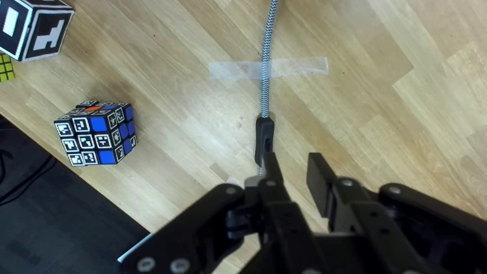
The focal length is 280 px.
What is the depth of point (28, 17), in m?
0.24
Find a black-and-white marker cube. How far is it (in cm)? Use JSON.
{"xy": [95, 128], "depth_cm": 27.9}
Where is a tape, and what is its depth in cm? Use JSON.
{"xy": [286, 67], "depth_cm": 29.5}
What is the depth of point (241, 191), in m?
0.12
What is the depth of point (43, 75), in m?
0.32
